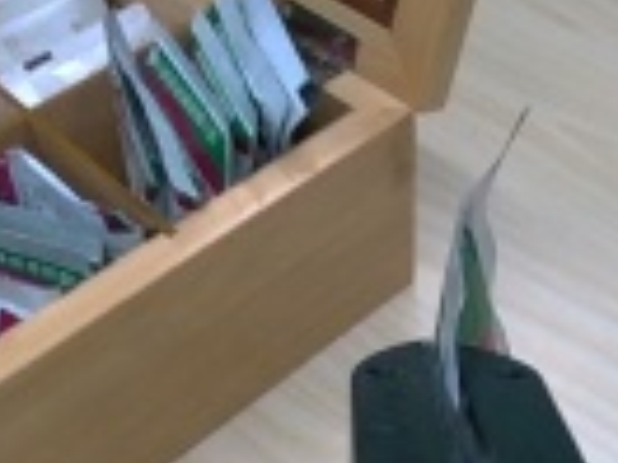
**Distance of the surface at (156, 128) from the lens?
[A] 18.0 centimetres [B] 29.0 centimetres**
B

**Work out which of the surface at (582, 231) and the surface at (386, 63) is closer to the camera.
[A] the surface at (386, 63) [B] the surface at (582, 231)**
A

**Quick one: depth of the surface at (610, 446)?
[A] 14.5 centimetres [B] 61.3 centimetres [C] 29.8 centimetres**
C

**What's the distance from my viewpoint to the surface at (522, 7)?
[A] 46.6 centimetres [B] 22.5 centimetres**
A

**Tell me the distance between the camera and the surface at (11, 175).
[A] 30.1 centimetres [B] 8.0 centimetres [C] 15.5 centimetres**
A

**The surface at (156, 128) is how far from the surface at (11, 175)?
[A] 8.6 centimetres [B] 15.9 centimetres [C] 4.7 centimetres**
C

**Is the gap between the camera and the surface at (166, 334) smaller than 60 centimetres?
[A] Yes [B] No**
A

